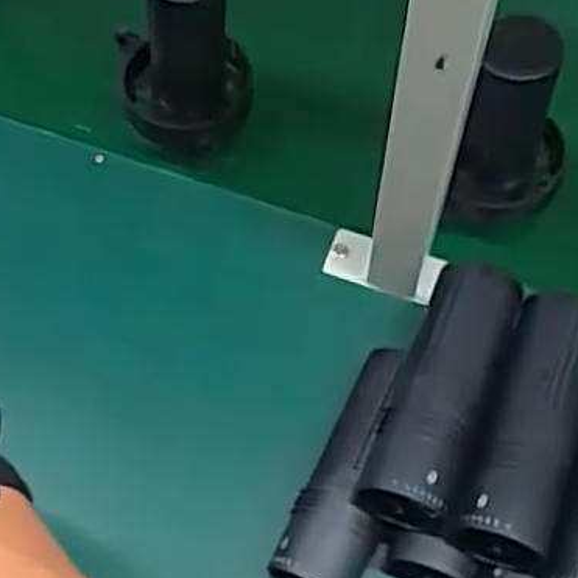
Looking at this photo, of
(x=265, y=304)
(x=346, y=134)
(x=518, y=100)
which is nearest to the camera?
(x=518, y=100)

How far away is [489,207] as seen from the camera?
0.690m

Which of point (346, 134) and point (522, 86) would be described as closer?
point (522, 86)

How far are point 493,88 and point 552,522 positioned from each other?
10.57 inches

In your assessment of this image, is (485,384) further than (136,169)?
No

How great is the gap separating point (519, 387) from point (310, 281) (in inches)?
7.86

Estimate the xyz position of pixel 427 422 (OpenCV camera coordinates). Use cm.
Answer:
(8.1, 7.8, 56.2)

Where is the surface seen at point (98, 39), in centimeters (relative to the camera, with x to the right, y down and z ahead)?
(-17.4, -22.7, 88.7)

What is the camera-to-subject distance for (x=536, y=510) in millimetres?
536

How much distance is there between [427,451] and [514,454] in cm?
4.9

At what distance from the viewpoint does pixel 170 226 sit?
756 mm

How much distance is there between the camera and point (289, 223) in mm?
740

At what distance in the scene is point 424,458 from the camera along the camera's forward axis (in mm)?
544

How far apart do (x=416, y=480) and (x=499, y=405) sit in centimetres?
7.1

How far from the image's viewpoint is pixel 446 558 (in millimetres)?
567

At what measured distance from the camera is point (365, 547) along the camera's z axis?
1.874 feet

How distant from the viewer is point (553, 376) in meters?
0.575

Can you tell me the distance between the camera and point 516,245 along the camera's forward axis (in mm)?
800

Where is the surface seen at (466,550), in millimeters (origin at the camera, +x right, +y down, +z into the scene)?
(105, 155, 567)

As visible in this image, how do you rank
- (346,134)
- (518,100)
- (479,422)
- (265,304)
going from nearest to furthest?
(479,422)
(518,100)
(265,304)
(346,134)

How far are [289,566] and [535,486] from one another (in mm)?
149

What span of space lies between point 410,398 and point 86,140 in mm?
360

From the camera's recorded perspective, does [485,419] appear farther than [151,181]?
No
